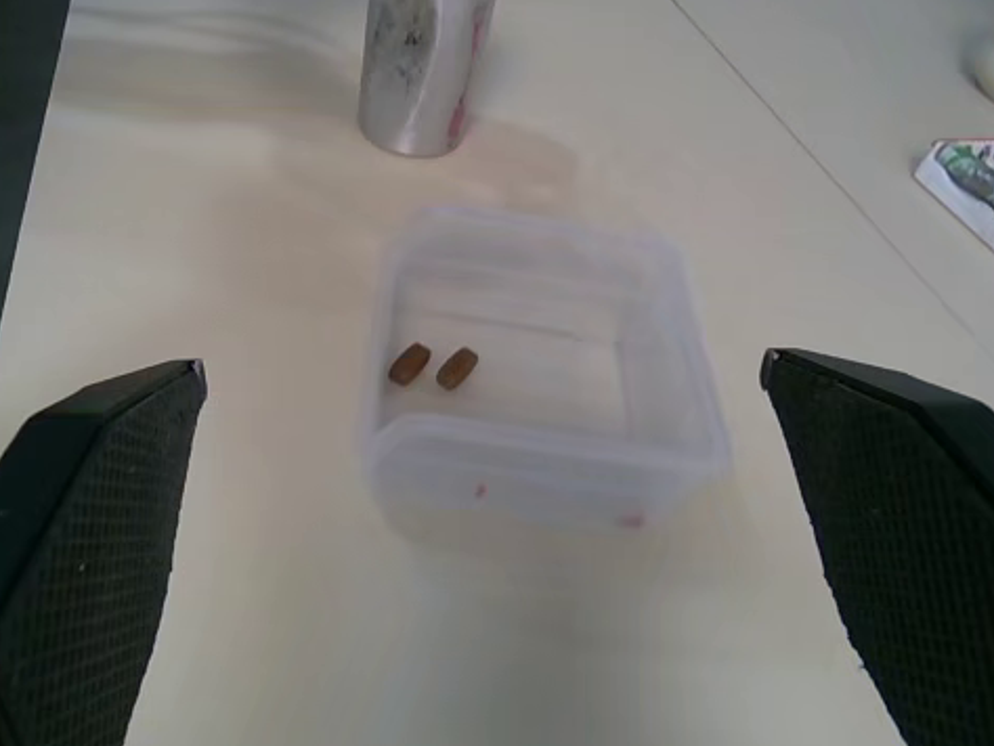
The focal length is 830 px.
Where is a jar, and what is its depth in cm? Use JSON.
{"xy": [428, 24], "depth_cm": 37.5}
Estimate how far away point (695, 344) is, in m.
0.323
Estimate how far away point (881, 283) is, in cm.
40.5
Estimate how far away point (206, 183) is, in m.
0.372
